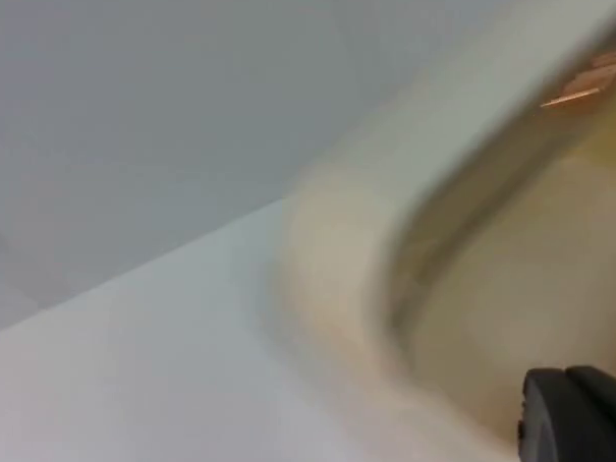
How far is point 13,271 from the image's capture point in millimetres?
605

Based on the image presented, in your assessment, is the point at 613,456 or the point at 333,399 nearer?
the point at 613,456

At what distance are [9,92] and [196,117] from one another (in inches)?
5.91

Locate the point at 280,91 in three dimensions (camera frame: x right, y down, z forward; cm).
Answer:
(-2.5, -12.9, 58.0)

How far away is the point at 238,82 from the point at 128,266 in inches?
9.25

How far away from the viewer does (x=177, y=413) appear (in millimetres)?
542

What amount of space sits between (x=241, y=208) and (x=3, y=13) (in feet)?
0.977

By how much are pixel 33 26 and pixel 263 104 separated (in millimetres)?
204

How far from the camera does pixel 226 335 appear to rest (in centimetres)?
57.8

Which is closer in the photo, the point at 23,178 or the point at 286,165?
the point at 23,178

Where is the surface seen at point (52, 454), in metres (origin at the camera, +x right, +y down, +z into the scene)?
(-0.223, 0.195, 0.550)

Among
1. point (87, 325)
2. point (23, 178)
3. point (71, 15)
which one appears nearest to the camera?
point (71, 15)

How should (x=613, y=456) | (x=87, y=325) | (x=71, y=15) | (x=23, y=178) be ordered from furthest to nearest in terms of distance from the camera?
(x=87, y=325)
(x=23, y=178)
(x=71, y=15)
(x=613, y=456)

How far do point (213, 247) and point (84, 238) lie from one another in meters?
0.124

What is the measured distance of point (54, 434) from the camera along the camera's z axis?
56.2 centimetres

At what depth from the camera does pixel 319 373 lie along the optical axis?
52.9 centimetres

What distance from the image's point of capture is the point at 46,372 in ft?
1.986

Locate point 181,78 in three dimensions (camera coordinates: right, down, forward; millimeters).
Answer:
(-106, -127, 529)

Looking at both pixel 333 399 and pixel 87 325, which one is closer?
pixel 333 399

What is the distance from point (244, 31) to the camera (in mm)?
521

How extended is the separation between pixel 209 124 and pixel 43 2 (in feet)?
0.577

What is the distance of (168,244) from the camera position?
662 mm

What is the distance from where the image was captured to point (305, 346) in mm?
549
